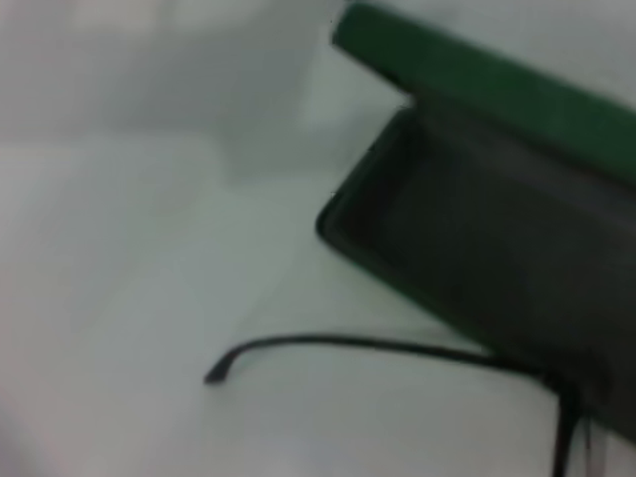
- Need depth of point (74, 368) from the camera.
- 35.1 cm
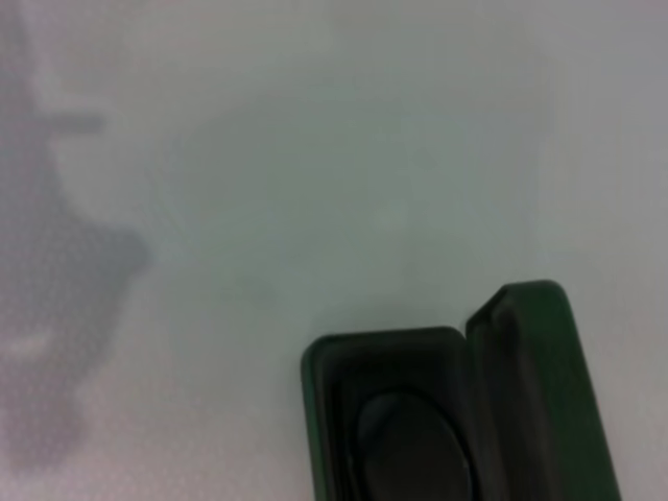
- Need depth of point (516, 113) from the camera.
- 34.6 cm
